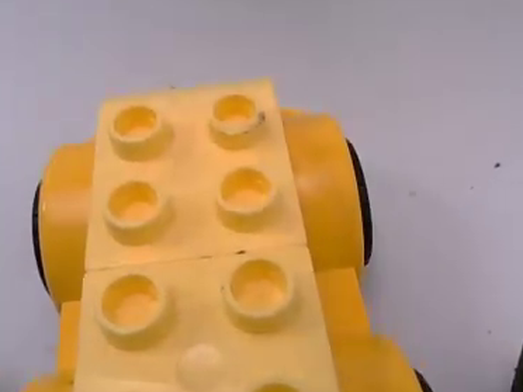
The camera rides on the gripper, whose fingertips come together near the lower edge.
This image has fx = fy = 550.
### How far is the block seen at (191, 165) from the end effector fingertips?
My estimate: 38 millimetres.

